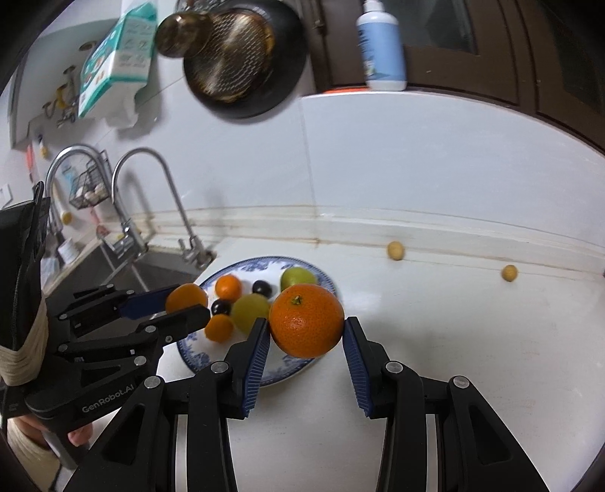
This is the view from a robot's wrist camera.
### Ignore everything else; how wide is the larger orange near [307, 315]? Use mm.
37 millimetres

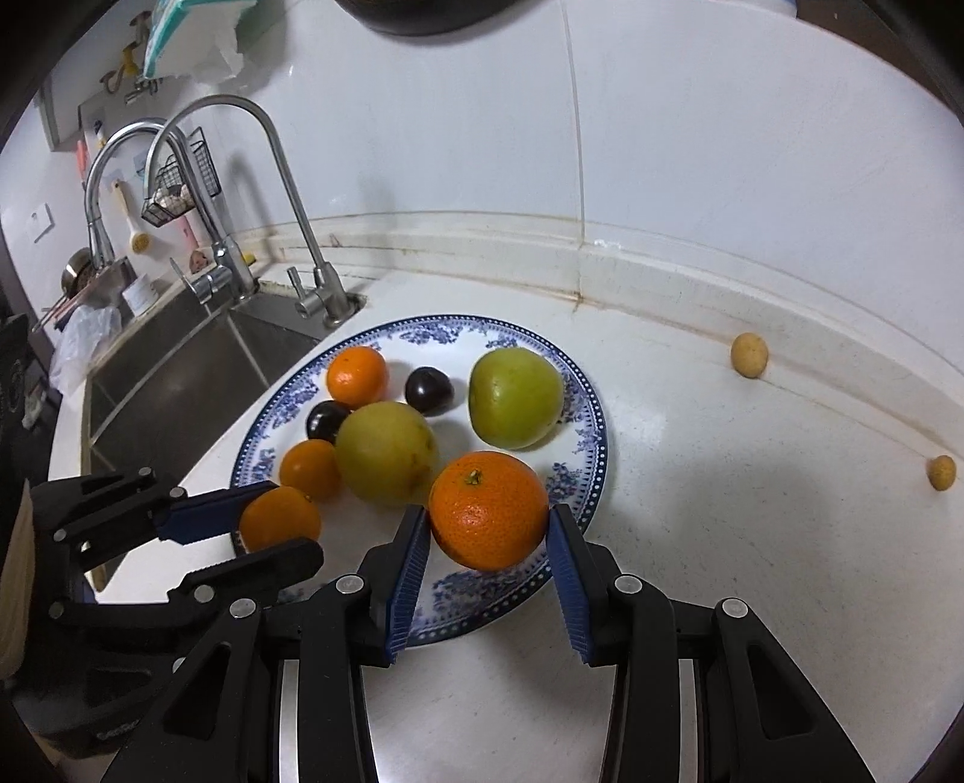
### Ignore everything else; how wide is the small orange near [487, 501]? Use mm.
37 millimetres

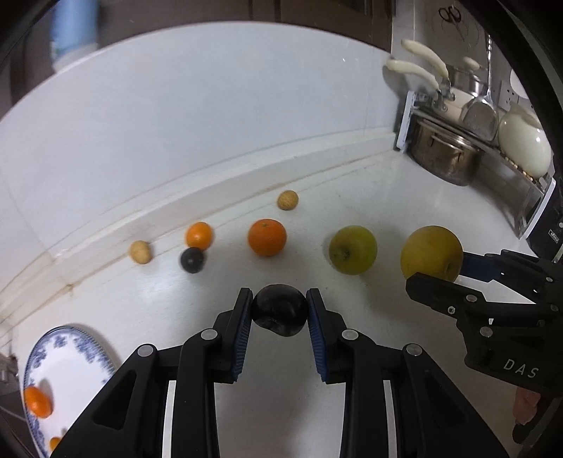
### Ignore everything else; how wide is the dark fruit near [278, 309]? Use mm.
30 millimetres

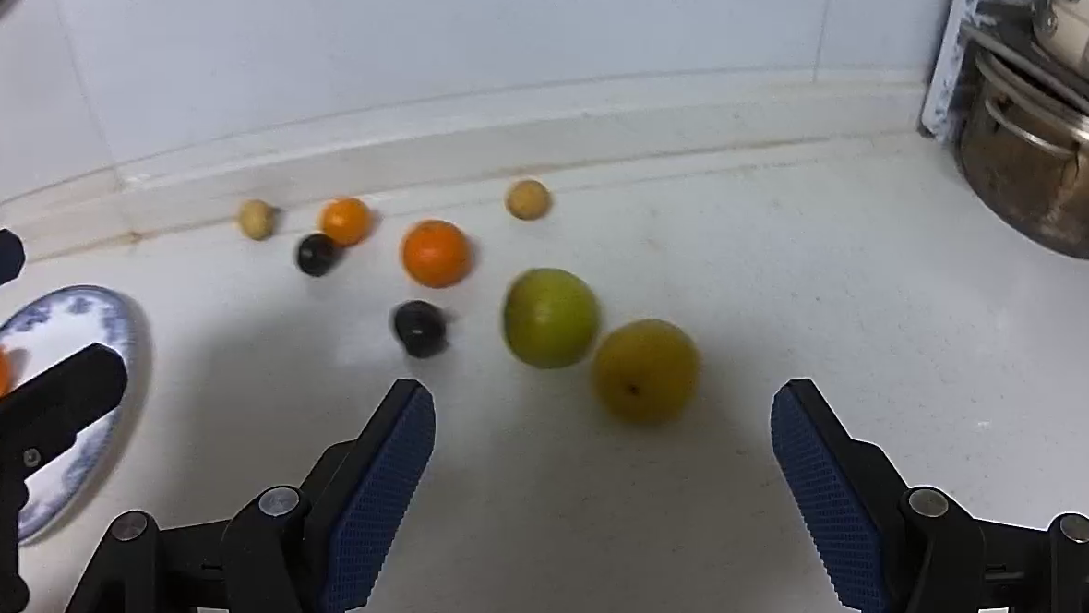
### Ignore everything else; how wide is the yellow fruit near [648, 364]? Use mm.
45 millimetres

